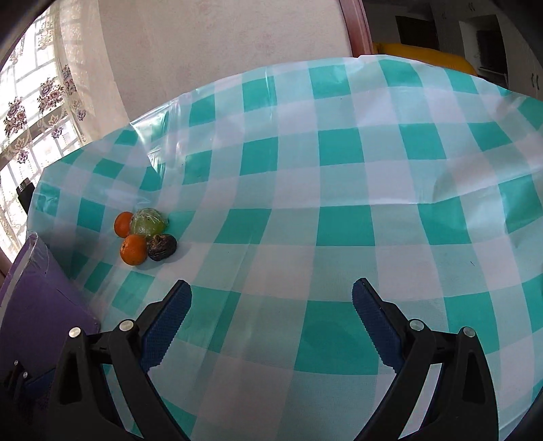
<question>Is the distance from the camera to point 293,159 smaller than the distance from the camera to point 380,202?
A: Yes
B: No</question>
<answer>B</answer>
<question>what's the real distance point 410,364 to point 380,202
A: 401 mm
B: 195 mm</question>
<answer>B</answer>
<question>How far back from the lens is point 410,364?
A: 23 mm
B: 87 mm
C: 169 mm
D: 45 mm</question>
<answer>D</answer>
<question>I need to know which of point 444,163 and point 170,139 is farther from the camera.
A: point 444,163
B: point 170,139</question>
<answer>B</answer>
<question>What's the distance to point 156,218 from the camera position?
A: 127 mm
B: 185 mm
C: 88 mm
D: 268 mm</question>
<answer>D</answer>
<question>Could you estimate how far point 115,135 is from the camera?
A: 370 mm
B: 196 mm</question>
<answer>A</answer>
